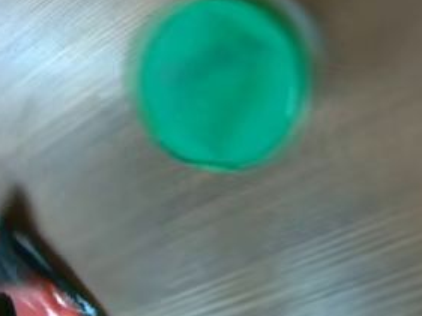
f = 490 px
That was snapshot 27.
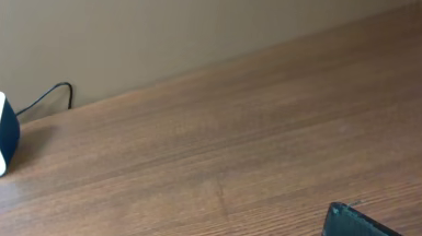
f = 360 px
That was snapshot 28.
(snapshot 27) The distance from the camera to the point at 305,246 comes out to 0.287 m.
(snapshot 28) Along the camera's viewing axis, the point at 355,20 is 0.667 m out.
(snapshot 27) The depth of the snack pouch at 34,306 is 0.330 m.
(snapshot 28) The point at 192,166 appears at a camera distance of 0.412 m.
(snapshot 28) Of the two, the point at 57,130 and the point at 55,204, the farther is the point at 57,130.
